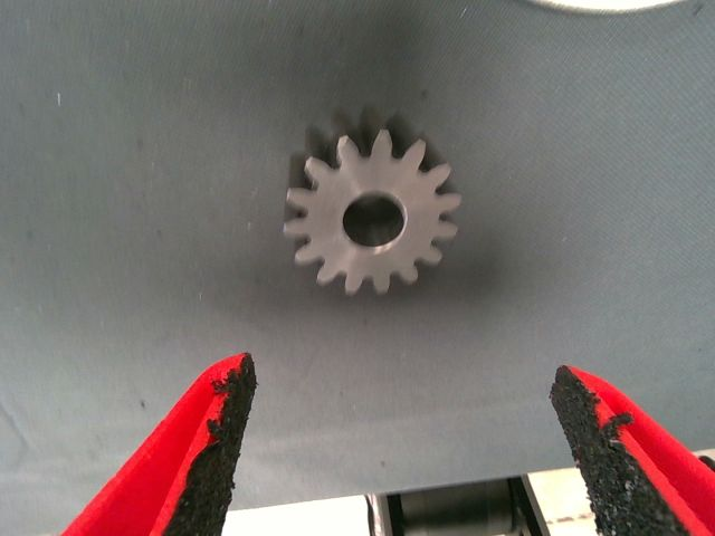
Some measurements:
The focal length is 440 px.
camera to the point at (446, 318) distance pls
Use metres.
0.157 metres
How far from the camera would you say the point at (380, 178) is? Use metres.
0.110 metres
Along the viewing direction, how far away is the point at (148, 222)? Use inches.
4.8 inches
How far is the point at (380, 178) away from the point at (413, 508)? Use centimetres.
45.6 centimetres
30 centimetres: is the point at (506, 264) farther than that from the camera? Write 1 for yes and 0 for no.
0
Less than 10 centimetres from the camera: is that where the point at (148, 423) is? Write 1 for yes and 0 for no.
0
